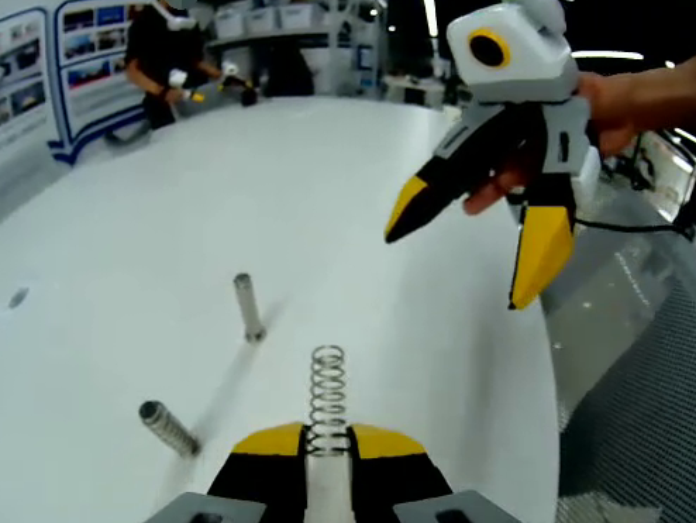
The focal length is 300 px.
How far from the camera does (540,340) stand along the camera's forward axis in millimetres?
227

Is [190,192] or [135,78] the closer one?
[190,192]

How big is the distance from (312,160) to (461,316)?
41.9 cm

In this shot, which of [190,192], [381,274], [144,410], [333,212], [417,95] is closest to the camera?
[144,410]

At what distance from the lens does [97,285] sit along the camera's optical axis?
0.24m

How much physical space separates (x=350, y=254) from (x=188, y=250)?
0.590 feet

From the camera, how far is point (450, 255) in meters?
0.32

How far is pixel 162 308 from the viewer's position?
229 millimetres

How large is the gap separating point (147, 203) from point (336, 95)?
2063 mm

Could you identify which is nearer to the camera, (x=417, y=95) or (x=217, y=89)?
(x=217, y=89)

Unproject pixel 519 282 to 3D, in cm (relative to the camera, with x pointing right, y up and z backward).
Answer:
(7.3, -0.8, -11.3)

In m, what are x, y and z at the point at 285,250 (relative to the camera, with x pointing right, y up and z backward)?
(-0.065, 0.012, -0.307)

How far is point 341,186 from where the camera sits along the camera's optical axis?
0.44 m

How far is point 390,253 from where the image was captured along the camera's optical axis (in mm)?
314

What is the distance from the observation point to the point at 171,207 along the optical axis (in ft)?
1.25

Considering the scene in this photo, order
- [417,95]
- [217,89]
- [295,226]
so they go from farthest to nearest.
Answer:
[417,95], [217,89], [295,226]

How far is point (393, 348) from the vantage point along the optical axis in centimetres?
21.6

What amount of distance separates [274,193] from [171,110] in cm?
108.0

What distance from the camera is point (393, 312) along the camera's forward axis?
24.6 cm

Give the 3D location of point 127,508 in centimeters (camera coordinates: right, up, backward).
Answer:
(-12.9, -14.6, -9.4)

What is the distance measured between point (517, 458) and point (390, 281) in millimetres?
189

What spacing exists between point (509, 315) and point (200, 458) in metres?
0.28

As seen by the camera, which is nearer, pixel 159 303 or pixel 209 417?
pixel 209 417
